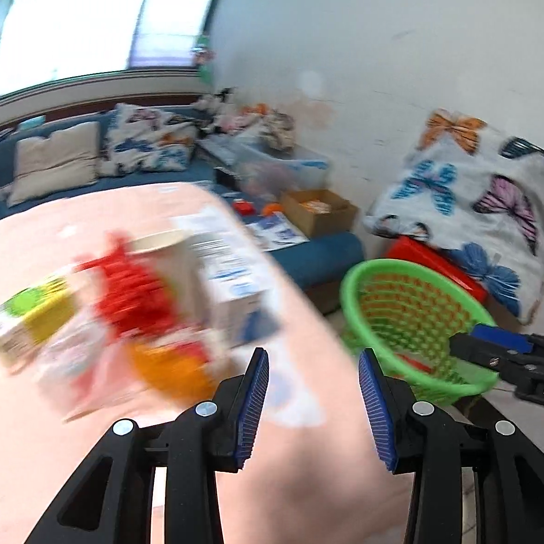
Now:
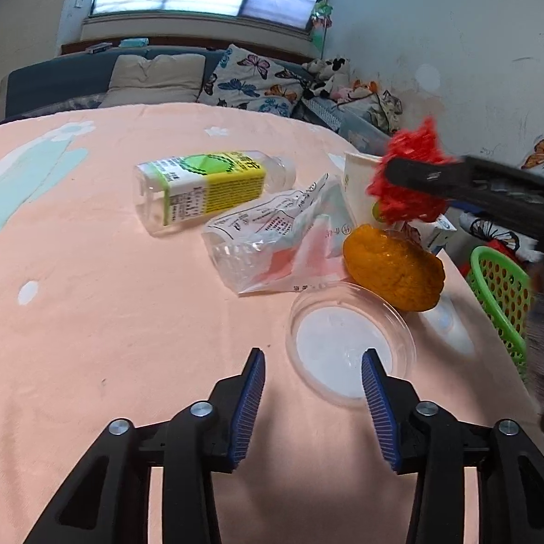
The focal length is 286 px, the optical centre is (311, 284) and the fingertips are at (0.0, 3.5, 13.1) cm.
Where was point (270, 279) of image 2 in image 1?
[82, 403]
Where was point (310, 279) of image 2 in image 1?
[114, 394]
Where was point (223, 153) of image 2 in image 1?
[40, 281]
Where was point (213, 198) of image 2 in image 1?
[37, 330]
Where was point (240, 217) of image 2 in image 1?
[51, 349]
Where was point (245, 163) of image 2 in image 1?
[52, 289]
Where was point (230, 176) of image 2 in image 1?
[39, 309]
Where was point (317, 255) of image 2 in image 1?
[115, 371]
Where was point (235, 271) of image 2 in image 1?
[58, 400]
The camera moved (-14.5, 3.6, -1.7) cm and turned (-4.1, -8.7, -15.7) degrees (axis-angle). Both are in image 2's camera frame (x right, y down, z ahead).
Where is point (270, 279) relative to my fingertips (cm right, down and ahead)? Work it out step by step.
Match in image 1: (82, 403)
Lens distortion: too large to triangulate
Estimated depth ≈ 20.2 cm
Right of the camera = (x − centre x) × depth / focal length = (270 − 311) × 20.2 / 286 = -2.9 cm
Down from the camera = (y − centre y) × depth / focal length = (279 − 284) × 20.2 / 286 = -0.4 cm
Offset = (right, down, depth) − fingertips = (-2.9, -0.4, 20.2) − (0.0, 3.5, 13.1) = (-2.9, -3.9, 7.1) cm
Between the fingers? no
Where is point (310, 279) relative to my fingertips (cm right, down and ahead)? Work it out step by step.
Match in image 1: (114, 394)
Lens distortion: too large to triangulate
Estimated depth ≈ 22.0 cm
Right of the camera = (x − centre x) × depth / focal length = (310 − 311) × 22.0 / 286 = -0.1 cm
Down from the camera = (y − centre y) × depth / focal length = (279 − 284) × 22.0 / 286 = -0.4 cm
Offset = (right, down, depth) − fingertips = (-0.1, -0.4, 22.0) − (0.0, 3.5, 13.1) = (-0.1, -3.9, 8.9) cm
Between the fingers? no
